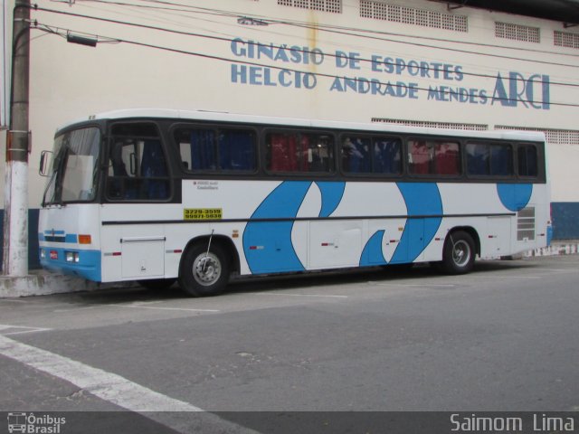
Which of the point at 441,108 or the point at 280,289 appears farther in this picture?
the point at 441,108

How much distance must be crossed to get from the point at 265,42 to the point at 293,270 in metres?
8.18

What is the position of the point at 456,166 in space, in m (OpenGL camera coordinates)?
(3.85, 1.16, -14.67)

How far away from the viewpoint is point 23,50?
41.5 feet

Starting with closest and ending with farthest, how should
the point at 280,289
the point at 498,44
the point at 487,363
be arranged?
the point at 487,363 → the point at 280,289 → the point at 498,44

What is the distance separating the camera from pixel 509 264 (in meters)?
18.0

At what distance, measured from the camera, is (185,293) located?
11.7m

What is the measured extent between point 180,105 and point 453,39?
1036cm

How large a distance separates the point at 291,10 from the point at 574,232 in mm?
14008

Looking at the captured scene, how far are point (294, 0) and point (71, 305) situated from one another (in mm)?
11335

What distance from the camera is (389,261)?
1377cm

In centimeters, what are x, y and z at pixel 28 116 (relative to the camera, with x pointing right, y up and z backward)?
(-540, 209, -1316)

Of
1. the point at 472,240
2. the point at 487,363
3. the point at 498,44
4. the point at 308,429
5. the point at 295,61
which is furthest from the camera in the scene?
the point at 498,44

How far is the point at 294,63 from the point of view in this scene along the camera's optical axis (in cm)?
1839

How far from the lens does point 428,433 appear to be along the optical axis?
15.4 feet

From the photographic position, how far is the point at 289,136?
1235 centimetres

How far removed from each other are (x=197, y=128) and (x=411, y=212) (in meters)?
5.25

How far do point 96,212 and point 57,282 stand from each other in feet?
11.0

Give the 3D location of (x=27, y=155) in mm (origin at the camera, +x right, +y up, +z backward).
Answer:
(-5269, 1247, -12789)

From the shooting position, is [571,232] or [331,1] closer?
[331,1]

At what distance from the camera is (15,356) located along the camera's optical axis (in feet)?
22.3

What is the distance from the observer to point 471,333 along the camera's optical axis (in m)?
7.89
